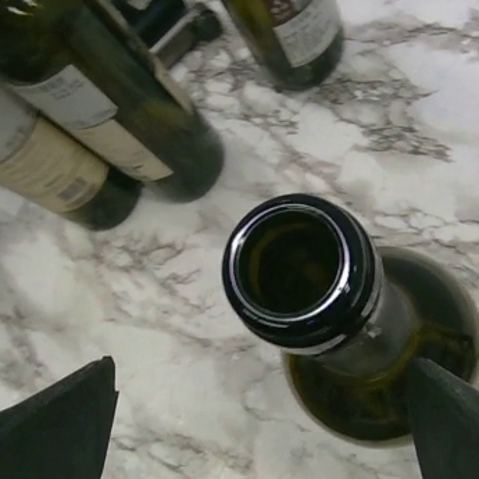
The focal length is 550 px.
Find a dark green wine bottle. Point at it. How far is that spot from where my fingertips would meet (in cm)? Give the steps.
Where the fingertips would meet: at (259, 374), depth ≈ 14.9 cm
Dark green wine bottle: at (52, 38), depth ≈ 27.4 cm
Forward = object depth - fingertip depth = 27.4 - 14.9 = 12.5 cm
Right of the fingertips ≈ -11.0 cm
Down from the fingertips ≈ -15.4 cm
Straight-line distance = √(forward² + right² + down²) = √(12.5² + (-11.0)² + (-15.4)²) = 22.7 cm
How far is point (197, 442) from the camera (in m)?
0.407
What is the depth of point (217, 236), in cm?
43.7
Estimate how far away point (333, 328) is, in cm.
9.6
